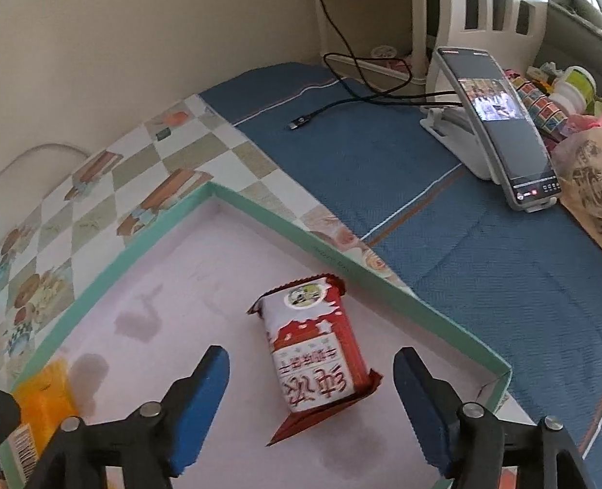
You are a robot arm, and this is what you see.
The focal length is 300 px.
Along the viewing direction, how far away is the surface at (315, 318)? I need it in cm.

~13.9 cm

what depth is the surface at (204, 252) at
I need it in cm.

~20.8 cm

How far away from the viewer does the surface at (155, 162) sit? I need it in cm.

~30.4 cm

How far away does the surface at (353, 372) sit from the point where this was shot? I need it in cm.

~12.1 cm

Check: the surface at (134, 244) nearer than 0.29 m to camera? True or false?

true

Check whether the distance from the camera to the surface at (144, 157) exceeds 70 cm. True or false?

false

